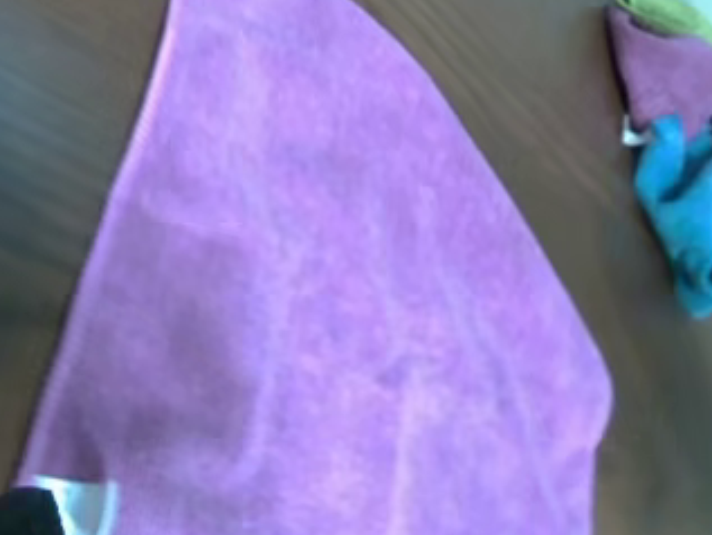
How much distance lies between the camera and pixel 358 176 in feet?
1.073

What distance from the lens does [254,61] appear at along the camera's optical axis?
29.4cm

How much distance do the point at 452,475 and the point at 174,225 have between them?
0.170 m

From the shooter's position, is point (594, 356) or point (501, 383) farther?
point (594, 356)

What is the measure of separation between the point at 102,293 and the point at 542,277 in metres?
0.285

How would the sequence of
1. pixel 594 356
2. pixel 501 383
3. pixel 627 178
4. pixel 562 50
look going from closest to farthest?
pixel 501 383, pixel 594 356, pixel 562 50, pixel 627 178

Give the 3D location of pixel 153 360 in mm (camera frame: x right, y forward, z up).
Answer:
(-63, 231, -29)

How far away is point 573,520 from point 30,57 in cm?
34.6

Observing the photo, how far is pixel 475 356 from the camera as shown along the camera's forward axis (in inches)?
14.28

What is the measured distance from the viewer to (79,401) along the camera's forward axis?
211mm

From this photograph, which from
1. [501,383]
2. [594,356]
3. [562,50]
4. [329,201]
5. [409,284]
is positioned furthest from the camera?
[562,50]

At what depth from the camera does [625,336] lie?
0.513 m

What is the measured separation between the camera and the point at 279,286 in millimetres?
277

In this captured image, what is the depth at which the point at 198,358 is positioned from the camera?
24.3 centimetres

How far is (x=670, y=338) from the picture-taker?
58.0 centimetres

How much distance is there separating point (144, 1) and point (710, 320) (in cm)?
60.1

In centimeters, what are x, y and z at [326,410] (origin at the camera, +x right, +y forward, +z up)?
(-1.1, 28.0, -5.5)

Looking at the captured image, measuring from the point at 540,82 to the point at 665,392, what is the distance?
0.254m

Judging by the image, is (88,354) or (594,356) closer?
(88,354)

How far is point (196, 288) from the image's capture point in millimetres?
249

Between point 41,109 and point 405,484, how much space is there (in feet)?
0.642

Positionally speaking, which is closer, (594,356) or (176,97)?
(176,97)

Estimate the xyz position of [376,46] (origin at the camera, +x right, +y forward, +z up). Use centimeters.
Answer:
(1.0, 36.1, 10.9)
